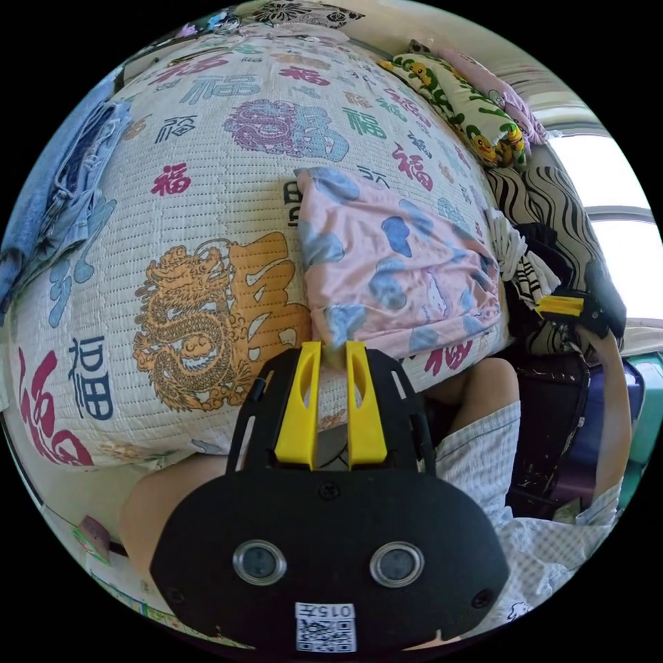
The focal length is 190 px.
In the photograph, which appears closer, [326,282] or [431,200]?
[326,282]

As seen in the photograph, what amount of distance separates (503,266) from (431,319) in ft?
1.973

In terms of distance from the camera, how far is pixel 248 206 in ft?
0.606

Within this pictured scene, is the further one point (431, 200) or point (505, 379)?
point (505, 379)

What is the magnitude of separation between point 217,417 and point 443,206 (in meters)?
0.576

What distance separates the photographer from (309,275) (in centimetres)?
19.4

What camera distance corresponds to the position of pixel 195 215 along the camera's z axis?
158 mm

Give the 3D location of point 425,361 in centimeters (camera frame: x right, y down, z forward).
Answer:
(15.9, 4.3, 32.2)

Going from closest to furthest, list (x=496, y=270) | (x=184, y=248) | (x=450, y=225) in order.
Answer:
1. (x=184, y=248)
2. (x=450, y=225)
3. (x=496, y=270)

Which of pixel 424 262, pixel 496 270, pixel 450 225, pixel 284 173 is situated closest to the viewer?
pixel 284 173

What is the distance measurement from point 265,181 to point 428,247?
260 millimetres

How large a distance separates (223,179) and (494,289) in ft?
1.863

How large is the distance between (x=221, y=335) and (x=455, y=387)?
23.44 inches

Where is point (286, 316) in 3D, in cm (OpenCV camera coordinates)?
(-5.5, -2.3, 21.0)

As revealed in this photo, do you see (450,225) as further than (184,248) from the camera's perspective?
Yes

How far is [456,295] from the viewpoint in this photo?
0.324 meters

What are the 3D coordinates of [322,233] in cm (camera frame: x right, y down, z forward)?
(-1.4, -10.9, 18.9)

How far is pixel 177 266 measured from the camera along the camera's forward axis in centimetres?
15.5

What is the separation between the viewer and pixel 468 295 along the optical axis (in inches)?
13.54

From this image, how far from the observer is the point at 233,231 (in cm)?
18.1

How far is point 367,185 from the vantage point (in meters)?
0.217

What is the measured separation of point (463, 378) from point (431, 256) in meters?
0.396

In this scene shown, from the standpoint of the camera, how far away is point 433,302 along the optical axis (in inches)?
11.16
